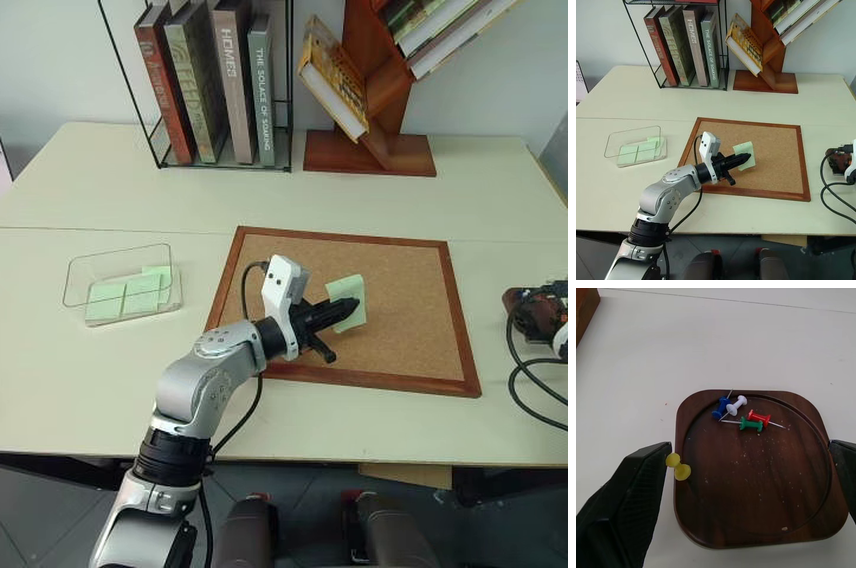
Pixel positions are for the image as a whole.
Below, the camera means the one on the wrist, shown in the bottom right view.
Question: I need to know: is pixel (698, 422) over 13 inches from the camera?
Answer: No.

Question: How far would I have to move to get from the brown tray located at (776, 521) to pixel (698, 422) in a straight line (inches)? Leave out the unit.
Answer: 2.9

Question: Can you tell how far the brown tray located at (776, 521) is from the camera (inches)? Leave out the unit.
Answer: 4.6

Question: Need depth of pixel (808, 550) from the camera. (Unit: inches) Leave out the unit.
Answer: 4.6

Question: Give me the depth of pixel (601, 348). (Unit: inches) Leave out the unit.
Answer: 6.9

Question: Given pixel (780, 475) and pixel (602, 350), return the one closer to the camera.
Answer: pixel (780, 475)

Question: What's the camera depth reading for pixel (774, 471) (inches)? Leave out the unit.
Answer: 5.3

Question: From this vantage point, how far off is pixel (755, 502) (inches)? Leave out the unit.
Answer: 4.8

